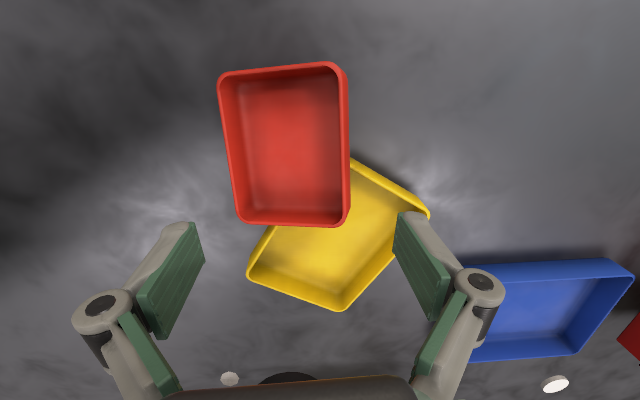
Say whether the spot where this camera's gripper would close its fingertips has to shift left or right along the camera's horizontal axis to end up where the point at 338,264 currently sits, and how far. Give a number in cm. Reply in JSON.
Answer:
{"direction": "right", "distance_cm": 2.9}

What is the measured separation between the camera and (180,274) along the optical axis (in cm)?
10.9

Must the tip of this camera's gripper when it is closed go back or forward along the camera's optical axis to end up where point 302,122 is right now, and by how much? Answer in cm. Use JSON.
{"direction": "forward", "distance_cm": 4.9}

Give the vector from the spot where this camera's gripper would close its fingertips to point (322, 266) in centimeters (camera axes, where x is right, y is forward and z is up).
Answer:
(1.3, 14.0, -5.0)

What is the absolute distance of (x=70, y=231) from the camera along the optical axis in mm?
238

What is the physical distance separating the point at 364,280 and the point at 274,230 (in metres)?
0.107

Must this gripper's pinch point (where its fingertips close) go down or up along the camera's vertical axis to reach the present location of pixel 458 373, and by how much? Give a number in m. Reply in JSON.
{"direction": "down", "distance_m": 0.029}

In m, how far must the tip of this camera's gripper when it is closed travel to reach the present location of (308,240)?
0.125

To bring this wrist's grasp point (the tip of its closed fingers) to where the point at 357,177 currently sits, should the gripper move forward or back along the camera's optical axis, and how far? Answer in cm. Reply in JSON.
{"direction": "forward", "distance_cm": 9.4}

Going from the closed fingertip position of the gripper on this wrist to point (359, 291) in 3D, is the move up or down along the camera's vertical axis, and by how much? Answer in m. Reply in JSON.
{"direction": "down", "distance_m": 0.071}

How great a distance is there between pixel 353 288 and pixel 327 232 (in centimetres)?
6.8

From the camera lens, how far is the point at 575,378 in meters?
0.433

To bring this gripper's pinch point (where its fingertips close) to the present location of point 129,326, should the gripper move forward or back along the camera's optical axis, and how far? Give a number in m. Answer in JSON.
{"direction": "back", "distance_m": 0.057}

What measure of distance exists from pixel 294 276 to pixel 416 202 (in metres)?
0.142

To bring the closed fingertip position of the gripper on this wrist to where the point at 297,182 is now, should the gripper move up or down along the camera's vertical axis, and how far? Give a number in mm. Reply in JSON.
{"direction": "up", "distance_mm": 31}

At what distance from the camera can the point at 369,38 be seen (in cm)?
18.2

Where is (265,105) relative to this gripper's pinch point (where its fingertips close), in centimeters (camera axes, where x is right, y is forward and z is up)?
(-2.7, 5.1, 8.4)

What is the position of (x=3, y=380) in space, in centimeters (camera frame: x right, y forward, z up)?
(-39.5, 33.4, -22.5)

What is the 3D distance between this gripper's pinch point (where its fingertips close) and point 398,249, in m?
0.049

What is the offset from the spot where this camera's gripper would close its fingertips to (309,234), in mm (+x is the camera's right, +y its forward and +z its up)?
(0, 119, -15)
